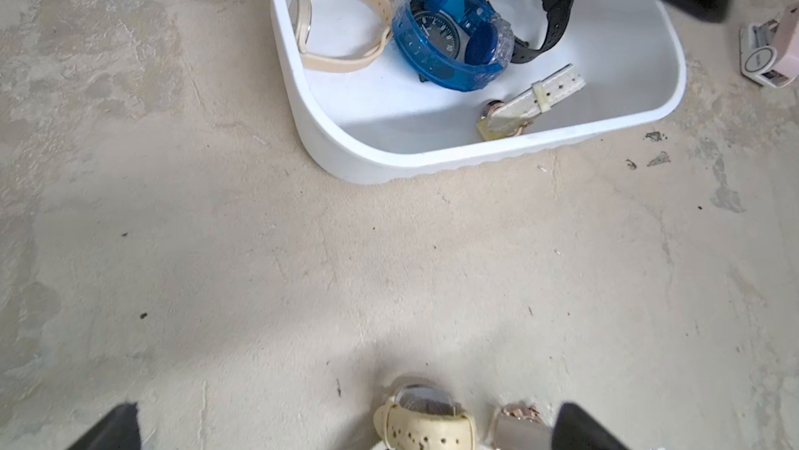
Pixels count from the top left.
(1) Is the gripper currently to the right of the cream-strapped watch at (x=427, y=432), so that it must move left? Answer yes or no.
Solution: No.
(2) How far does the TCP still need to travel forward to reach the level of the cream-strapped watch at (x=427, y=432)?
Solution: 4.6 centimeters.
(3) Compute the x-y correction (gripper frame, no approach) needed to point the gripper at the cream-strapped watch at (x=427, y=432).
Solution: 3.1 centimeters right, 7.1 centimeters down.
